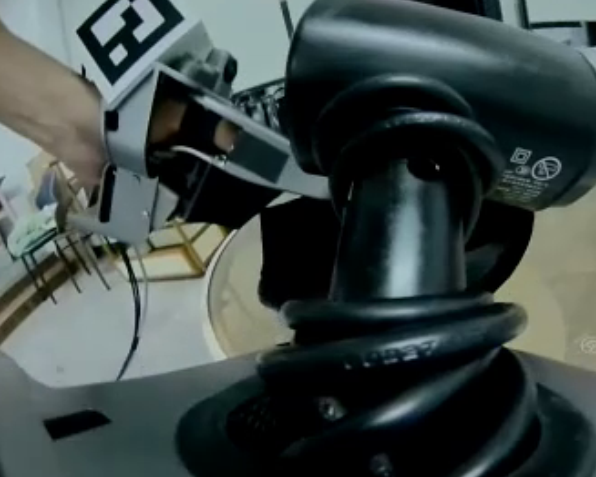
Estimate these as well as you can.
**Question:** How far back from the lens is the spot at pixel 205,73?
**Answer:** 17.5 cm.

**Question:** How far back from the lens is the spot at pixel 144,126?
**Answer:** 16.4 cm.

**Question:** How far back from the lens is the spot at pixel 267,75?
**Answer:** 134.4 cm.

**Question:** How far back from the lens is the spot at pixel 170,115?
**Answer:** 17.1 cm.

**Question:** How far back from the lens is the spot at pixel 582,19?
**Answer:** 59.2 cm.

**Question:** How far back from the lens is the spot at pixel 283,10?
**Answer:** 113.9 cm.

